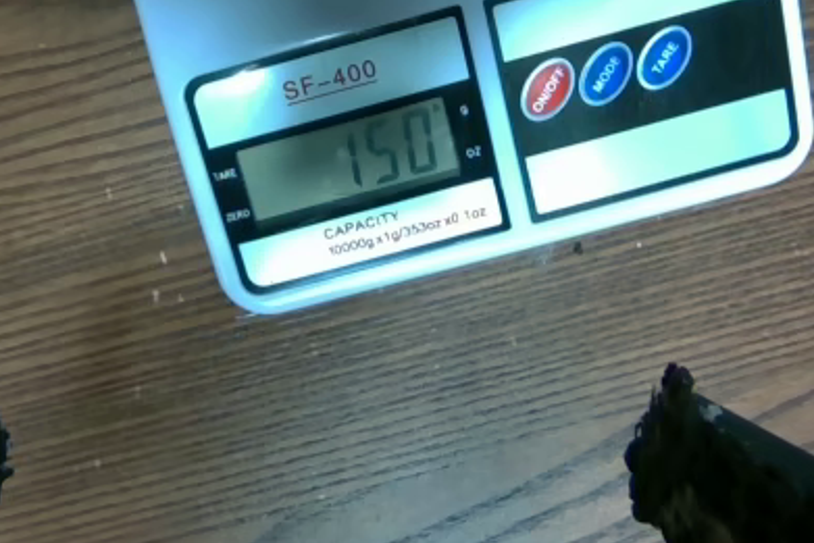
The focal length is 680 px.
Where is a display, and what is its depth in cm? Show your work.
Pixel: (379, 152)
Opposite edges: (247, 189), (450, 135)
Size in pixels = sqrt((450 - 247)^2 + (189 - 135)^2) = 210 px
Real size: about 5.1 cm
Depth = focal length * real size / size in pixels = 680 * 5.1 / 210 = 16.5 cm
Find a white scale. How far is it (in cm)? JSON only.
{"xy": [452, 100], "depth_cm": 16.2}
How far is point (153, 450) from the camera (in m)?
0.189
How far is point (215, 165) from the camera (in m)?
0.165
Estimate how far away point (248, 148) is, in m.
0.164
